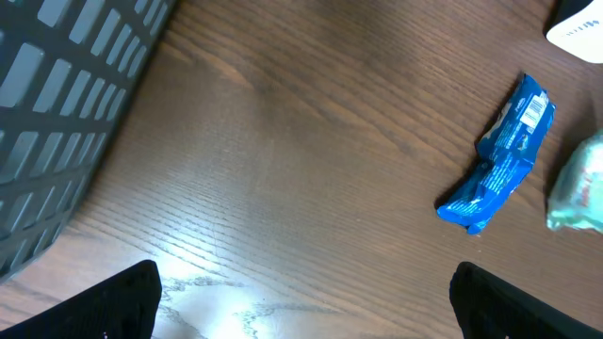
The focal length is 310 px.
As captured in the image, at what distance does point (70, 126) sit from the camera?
193 millimetres

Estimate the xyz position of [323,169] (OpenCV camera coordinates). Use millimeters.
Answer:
(21, -1, 306)

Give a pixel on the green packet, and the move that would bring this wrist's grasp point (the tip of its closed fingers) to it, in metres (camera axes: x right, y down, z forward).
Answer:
(579, 184), offset (0.304, -0.019, 0.236)

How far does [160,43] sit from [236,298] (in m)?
0.248

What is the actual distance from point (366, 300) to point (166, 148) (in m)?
0.254

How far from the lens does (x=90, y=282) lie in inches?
10.82

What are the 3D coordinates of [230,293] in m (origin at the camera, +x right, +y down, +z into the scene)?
(-0.071, 0.120, 0.298)

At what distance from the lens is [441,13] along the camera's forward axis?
0.318 meters

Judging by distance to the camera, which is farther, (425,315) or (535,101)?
(425,315)

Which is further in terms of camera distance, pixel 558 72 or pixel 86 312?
pixel 558 72

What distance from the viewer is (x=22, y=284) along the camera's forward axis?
0.871 ft

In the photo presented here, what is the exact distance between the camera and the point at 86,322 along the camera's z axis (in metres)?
0.067

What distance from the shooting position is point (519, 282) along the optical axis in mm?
359

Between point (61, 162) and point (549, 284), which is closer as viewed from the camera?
point (61, 162)

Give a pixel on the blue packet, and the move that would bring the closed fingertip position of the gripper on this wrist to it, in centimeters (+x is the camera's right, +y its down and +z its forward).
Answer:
(498, 154), offset (19.4, -4.9, 20.5)

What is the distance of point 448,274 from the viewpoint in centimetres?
34.1

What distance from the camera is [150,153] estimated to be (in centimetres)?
27.7

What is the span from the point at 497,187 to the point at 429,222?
0.075 m

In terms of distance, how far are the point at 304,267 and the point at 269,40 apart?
226 mm
